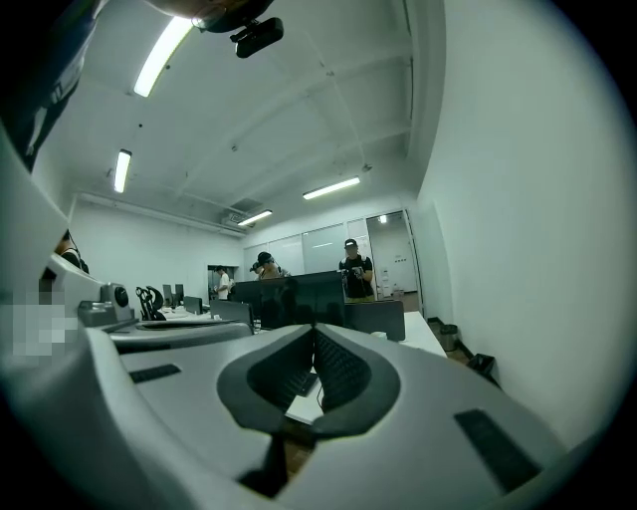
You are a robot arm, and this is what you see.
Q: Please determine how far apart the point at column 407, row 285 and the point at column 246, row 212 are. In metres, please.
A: about 4.85 m
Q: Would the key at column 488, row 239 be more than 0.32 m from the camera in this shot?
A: I don't see a key.
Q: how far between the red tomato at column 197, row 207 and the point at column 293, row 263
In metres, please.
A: I don't see any red tomato in this image.
